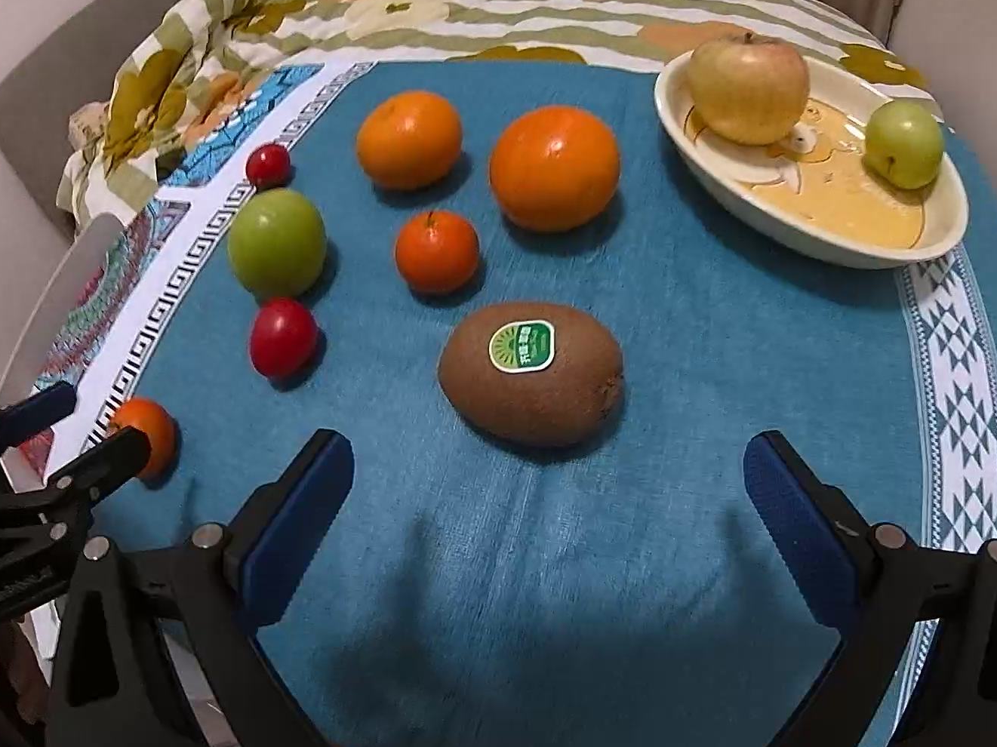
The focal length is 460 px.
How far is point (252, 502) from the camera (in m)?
0.071
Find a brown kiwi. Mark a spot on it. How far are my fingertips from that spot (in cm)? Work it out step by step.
Where the fingertips would meet: at (550, 432), depth: about 12.9 cm
Brown kiwi: at (526, 383), depth: about 13.7 cm
Ahead = object depth - fingertip depth = 13.7 - 12.9 = 0.8 cm
Right of the fingertips: about -0.7 cm
Down from the fingertips: about -1.3 cm
Straight-line distance = sqrt(ahead^2 + right^2 + down^2) = sqrt(0.8^2 + (-0.7)^2 + (-1.3)^2) = 1.7 cm
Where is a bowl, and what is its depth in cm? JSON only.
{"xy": [731, 182], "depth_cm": 18.4}
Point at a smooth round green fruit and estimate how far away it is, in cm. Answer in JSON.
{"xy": [278, 237], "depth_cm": 18.0}
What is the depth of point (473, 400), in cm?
14.6
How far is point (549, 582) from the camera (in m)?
0.133
